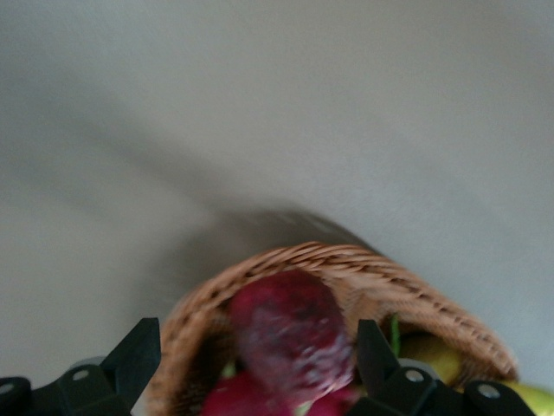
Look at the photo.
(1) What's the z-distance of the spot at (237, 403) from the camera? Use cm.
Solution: 24.0
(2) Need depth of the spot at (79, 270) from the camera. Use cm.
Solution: 26.8
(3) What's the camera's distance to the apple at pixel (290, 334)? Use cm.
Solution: 20.5
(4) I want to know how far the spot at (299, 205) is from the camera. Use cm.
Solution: 28.1
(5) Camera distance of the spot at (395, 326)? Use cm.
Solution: 31.4
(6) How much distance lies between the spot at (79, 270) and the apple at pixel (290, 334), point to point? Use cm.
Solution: 18.2
